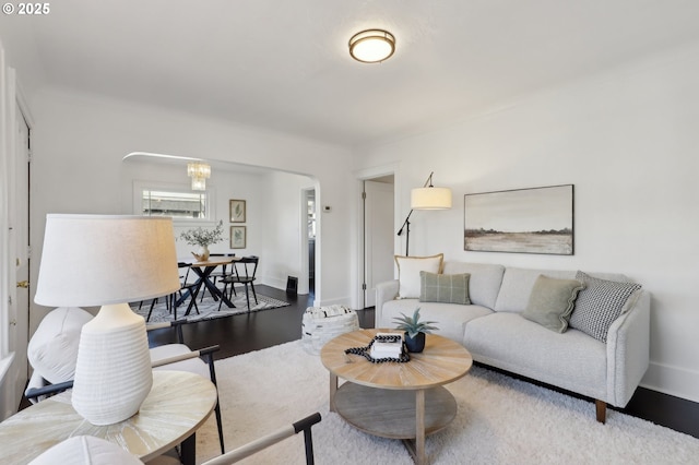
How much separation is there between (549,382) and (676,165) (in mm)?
1917

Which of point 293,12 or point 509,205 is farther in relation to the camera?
point 509,205

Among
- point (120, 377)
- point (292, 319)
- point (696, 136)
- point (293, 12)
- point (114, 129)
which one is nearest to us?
point (120, 377)

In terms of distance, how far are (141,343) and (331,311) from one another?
251cm

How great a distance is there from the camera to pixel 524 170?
3352 millimetres

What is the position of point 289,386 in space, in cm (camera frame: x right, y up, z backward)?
(-47, -123, -259)

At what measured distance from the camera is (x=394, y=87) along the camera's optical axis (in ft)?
9.96

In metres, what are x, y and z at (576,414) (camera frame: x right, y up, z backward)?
(1.51, -1.21, -2.17)

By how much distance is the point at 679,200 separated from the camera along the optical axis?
247 cm

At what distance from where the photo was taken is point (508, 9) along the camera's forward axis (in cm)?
195

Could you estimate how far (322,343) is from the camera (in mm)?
3283

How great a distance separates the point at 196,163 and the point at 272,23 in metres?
3.91

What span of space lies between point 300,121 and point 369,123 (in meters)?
0.85

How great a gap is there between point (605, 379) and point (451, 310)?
3.99 feet

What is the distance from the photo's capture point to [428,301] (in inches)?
133

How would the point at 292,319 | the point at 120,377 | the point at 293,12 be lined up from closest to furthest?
the point at 120,377
the point at 293,12
the point at 292,319

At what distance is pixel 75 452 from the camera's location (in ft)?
1.85

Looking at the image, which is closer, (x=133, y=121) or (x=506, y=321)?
(x=506, y=321)

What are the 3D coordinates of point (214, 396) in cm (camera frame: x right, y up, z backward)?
(-54, -66, -130)

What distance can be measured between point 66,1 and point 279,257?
18.6 feet

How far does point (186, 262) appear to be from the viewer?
496 centimetres

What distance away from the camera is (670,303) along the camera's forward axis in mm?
2512

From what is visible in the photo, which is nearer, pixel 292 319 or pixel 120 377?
pixel 120 377
